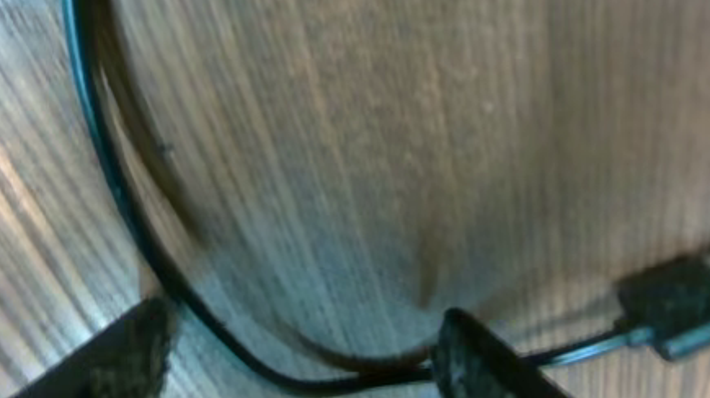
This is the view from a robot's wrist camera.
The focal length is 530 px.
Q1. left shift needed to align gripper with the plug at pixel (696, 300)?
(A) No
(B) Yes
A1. (A)

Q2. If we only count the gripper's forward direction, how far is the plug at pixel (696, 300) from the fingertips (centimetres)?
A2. 0.7 centimetres.

